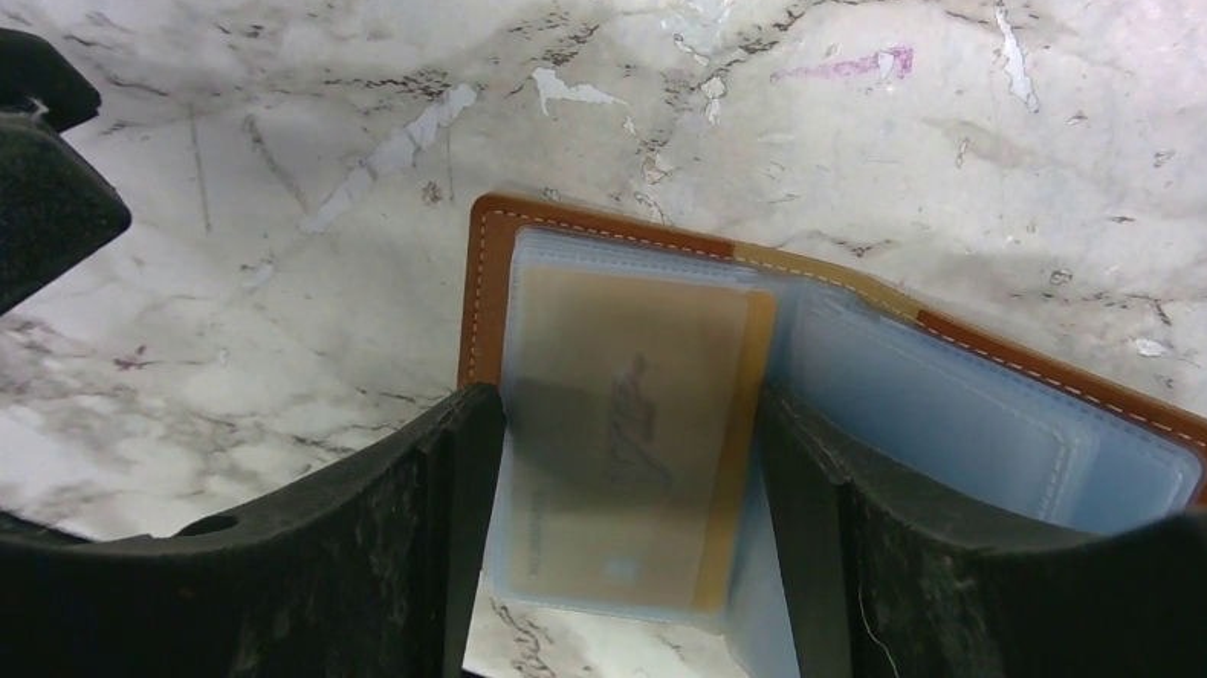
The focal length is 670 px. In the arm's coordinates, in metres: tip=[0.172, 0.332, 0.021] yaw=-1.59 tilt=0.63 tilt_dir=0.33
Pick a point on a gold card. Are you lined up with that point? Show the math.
Gold card: pixel (636, 361)
Going straight down, the gripper lands at: (628, 399)
Gap right in the image ≈ 0.003 m
Gap up in the image ≈ 0.011 m
Image right, in the arm's axes = (cos(yaw), sin(yaw)) = (cos(-1.59), sin(-1.59)) = (-0.019, -1.000)
Image up, in the arm's axes = (-sin(yaw), cos(yaw)) = (1.000, -0.019)
Move = gap right · image right + gap up · image up = 0.003 · (-0.019, -1.000) + 0.011 · (1.000, -0.019) = (0.011, -0.003) m
Goal = tip + move = (0.172, 0.332) + (0.011, -0.003) = (0.183, 0.329) m
Length of the move = √(0.011² + (-0.003)²) = 0.011 m
Lined up (within 0.02 m)? 0.011 < 0.02, so yes
